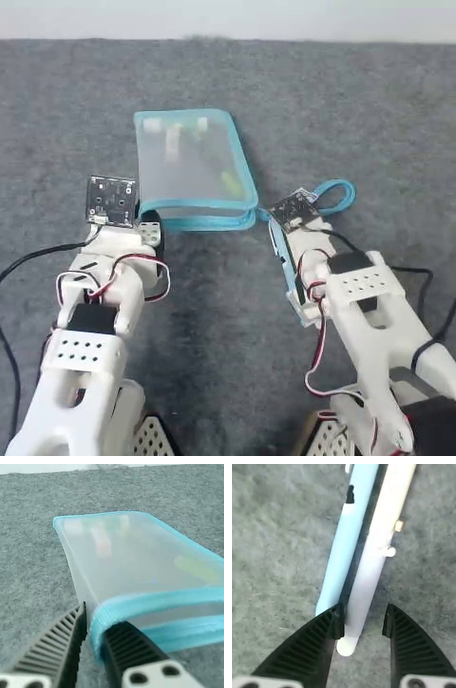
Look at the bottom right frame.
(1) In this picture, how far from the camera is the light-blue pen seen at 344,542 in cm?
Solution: 11.0 cm
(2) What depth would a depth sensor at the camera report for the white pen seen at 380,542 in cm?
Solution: 10.8 cm
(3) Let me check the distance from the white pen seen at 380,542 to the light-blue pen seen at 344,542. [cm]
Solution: 1.8 cm
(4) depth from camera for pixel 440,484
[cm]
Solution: 10.5 cm
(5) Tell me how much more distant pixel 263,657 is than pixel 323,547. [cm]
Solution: 2.6 cm
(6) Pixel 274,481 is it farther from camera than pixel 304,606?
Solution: no
